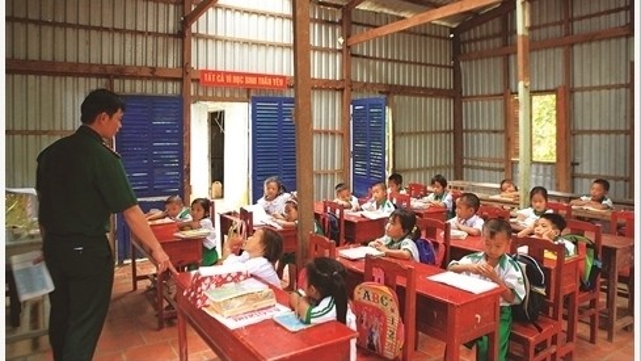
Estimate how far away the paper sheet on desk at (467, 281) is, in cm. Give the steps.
Edges: (427, 278), (497, 286)
Actual size ≈ 38.5 cm
Size in pixels = √((497 - 427)² + (286 - 278)²) = 70 px
Focal length ≈ 520 px
Depth = focal length × actual size / size in pixels = 520 × 38.5 / 70 = 286.0 cm
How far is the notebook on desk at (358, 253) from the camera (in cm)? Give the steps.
Edges: (339, 256), (378, 250)
Actual size ≈ 26.9 cm
Size in pixels = √((378 - 339)² + (256 - 250)²) = 39 px
Depth = focal length × actual size / size in pixels = 520 × 26.9 / 39 = 358.7 cm
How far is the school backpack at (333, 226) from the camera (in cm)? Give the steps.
Edges: (332, 213), (332, 240)
Actual size ≈ 28.0 cm
Size in pixels = 240 - 213 = 27 px
Depth = focal length × actual size / size in pixels = 520 × 28.0 / 27 = 539.3 cm
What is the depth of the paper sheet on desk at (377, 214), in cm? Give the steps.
Edges: (360, 215), (390, 215)
Actual size ≈ 32.1 cm
Size in pixels = 390 - 360 = 30 px
Depth = focal length × actual size / size in pixels = 520 × 32.1 / 30 = 556.4 cm
